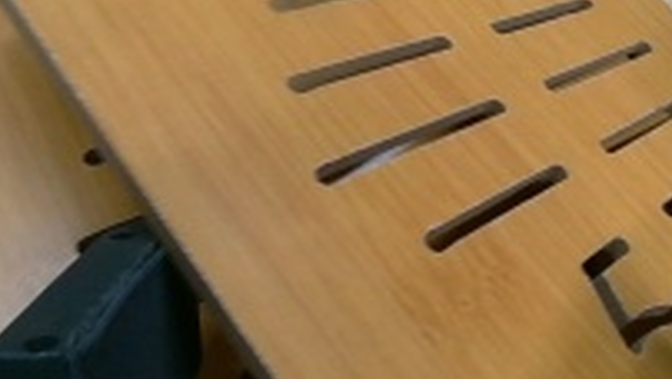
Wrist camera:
how much further is the surface at x=647, y=191 than the surface at x=314, y=187 from the cam
(Unit: centimeters)
2.7
How far away from the viewer does the surface at x=314, y=21 sit, in centimeters?
10.1
Given the surface at x=590, y=48 and the surface at x=550, y=174, return the one closer to the camera.
surface at x=550, y=174
Is the surface at x=128, y=280 at less than 10 centimetres from the camera? Return a boolean.
True
In this picture, how far from the camera is the surface at x=98, y=214, in centimeters?
11.8
